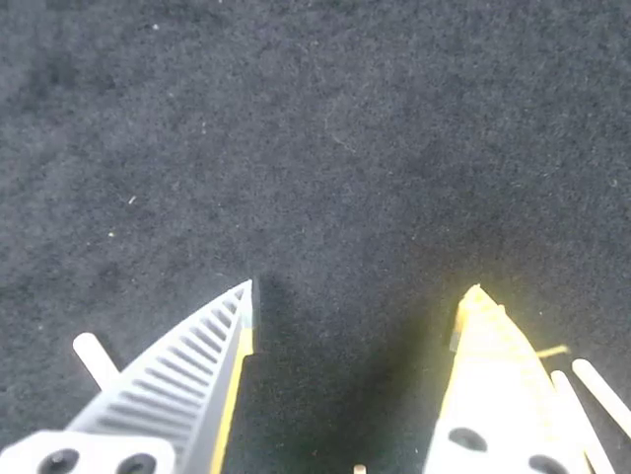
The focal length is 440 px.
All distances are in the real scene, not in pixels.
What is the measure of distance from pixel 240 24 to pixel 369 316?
0.099 metres

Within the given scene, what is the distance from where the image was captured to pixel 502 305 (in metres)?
0.158

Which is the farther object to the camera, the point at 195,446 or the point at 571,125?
the point at 571,125

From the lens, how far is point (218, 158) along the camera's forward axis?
5.31 inches

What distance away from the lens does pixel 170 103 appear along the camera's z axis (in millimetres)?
131

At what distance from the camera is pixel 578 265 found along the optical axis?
0.161 m

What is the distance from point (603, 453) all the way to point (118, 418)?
0.181 m

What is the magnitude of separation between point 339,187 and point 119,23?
0.079m

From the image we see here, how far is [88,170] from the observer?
129 millimetres

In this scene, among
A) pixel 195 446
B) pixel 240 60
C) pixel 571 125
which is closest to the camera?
pixel 195 446

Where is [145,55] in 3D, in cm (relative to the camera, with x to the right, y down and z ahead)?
(-4.8, -5.2, 12.8)

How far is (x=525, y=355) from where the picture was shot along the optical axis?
0.324ft

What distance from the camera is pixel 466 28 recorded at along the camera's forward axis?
143 mm

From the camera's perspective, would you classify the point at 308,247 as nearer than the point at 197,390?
No

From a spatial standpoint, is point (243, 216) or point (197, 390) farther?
point (243, 216)

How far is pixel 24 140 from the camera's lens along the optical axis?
12.5cm

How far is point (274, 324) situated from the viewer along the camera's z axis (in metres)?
0.144

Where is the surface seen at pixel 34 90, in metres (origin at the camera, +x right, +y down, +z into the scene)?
(-0.078, -0.041, 0.124)

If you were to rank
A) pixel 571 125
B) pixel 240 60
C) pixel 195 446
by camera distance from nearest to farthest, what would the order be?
1. pixel 195 446
2. pixel 240 60
3. pixel 571 125

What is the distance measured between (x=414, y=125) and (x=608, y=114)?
2.82 inches

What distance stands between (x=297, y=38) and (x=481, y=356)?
103 millimetres

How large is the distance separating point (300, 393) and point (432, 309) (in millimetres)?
53

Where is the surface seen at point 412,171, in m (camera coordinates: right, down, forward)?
(0.032, -0.022, 0.146)
